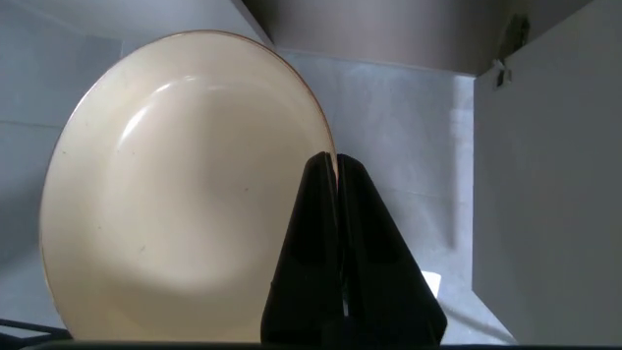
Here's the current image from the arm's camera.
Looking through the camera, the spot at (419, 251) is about 782 mm away.
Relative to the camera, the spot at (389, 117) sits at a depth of 738 mm.
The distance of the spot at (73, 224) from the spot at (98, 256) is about 19 mm.
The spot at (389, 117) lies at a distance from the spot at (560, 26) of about 391 mm.
